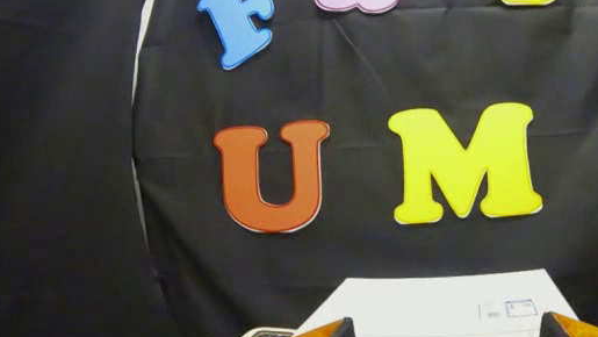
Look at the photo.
| pixel column 526, row 249 vs pixel column 343, row 308 nearer camera | pixel column 343, row 308 |
| pixel column 480, row 85 vs pixel column 516, row 316 nearer camera | pixel column 516, row 316 |
| Distance (pixel column 480, row 85, pixel column 343, row 308) | 603 mm |
| camera-nearest of pixel column 228, row 33 and pixel column 410, row 62 | pixel column 410, row 62 |
| pixel column 317, row 221 depth from viewpoint | 844 mm |
